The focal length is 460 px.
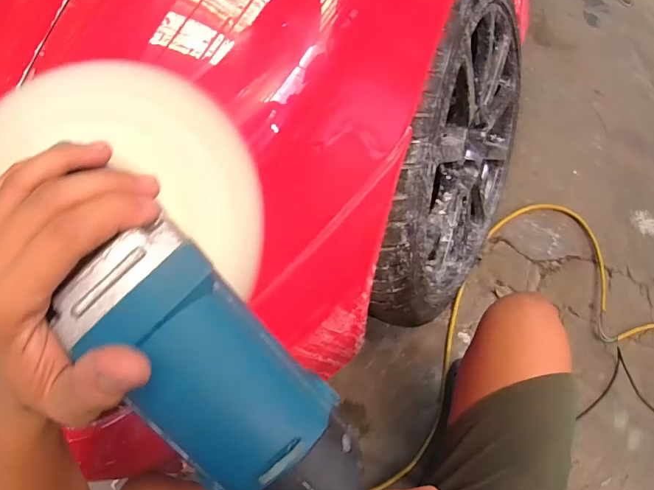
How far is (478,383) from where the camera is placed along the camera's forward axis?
49.5 cm

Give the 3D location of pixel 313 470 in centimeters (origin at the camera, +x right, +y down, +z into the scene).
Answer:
(-0.2, 11.3, 21.1)

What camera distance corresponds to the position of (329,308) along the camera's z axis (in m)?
0.505

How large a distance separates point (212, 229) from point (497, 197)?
84.9 cm

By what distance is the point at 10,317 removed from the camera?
0.491 feet

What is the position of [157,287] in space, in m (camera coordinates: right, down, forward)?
(-0.074, 0.019, 0.189)

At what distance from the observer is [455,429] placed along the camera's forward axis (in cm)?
50.1

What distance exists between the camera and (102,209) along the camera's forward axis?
0.173m

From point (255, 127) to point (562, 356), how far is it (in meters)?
0.421

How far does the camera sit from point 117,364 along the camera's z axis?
5.60 inches

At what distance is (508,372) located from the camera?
47.2 cm

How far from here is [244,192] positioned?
1.067 ft

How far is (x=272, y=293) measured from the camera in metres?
0.432

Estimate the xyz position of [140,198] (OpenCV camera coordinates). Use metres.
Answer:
(-0.082, -0.022, 0.191)

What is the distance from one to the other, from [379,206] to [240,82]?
0.611ft
